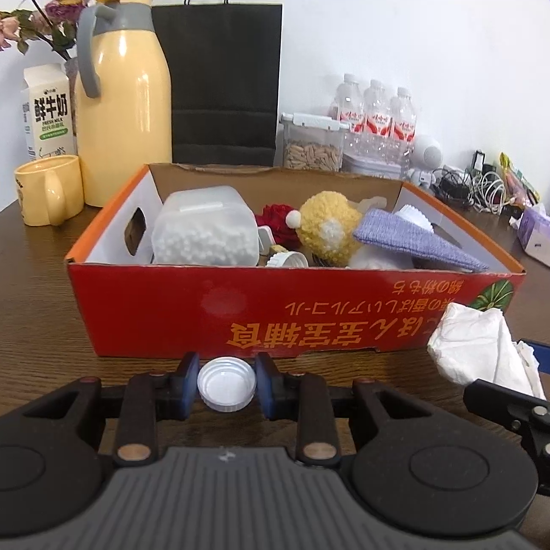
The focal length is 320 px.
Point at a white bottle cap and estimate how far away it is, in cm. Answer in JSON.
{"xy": [226, 383], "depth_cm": 13.1}
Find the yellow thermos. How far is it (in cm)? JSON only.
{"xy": [124, 104], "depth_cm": 33.8}
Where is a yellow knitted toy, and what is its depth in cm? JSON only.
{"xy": [328, 227], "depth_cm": 23.9}
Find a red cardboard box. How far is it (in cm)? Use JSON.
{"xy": [187, 304], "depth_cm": 16.4}
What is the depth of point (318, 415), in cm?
7.5
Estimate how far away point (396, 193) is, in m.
0.361
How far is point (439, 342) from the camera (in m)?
0.145
